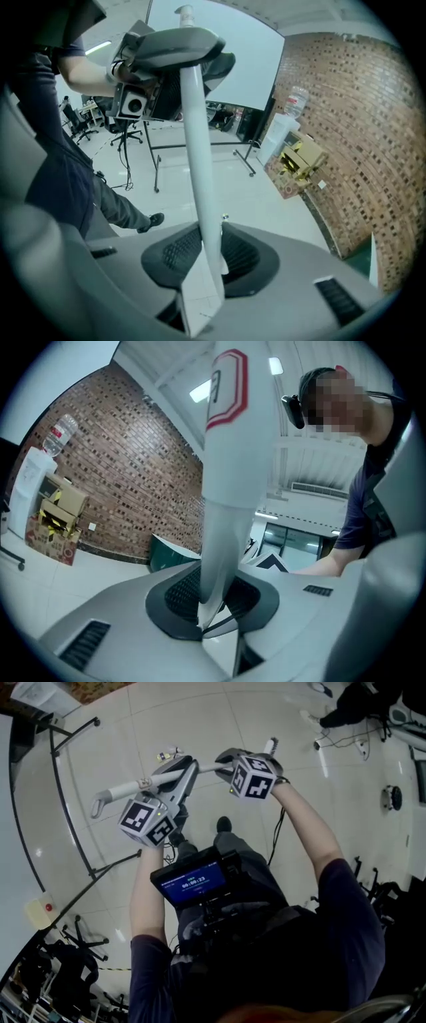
Which one is less deep in the scene, point (136, 192) or point (258, 166)?
Answer: Point (136, 192).
Which one is less deep in the scene, point (247, 84) or point (230, 183)?
Answer: Point (247, 84).
Which one is less deep in the scene, point (278, 166) or point (179, 215)?
Answer: Point (179, 215).
Looking at this photo, what's the depth of point (259, 128)? Roughly is fine.
Answer: About 114 cm.
If you measured straight from point (179, 215) to point (278, 166) with a ruler, what would you get? Roughly is fine.
Answer: About 130 cm.
Please give distance of point (230, 183) from point (258, 166). Roughly is fine.
Answer: About 61 cm.
